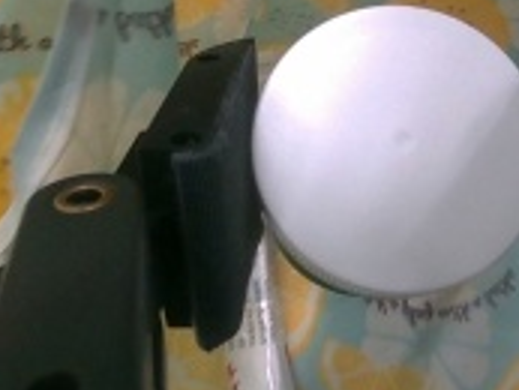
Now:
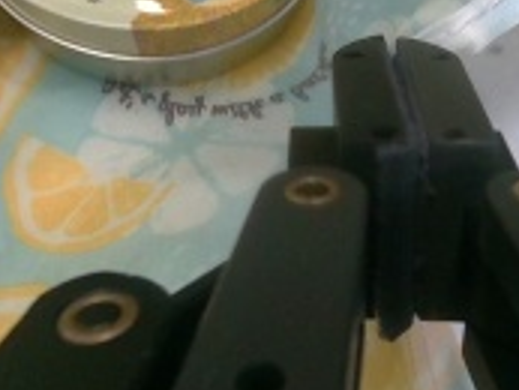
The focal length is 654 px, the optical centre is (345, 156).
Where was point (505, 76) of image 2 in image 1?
out of view
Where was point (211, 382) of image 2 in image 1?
on the gripper
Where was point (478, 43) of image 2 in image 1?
out of view
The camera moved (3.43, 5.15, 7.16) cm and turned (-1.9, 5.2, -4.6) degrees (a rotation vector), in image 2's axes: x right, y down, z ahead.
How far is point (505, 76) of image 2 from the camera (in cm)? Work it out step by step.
Same point in image 1: out of view, so can't triangulate
Depth by eye ≈ 14.9 cm
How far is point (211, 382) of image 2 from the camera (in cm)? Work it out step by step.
Same point in image 1: it moves with the camera, so can't triangulate
Depth by eye ≈ 5.3 cm
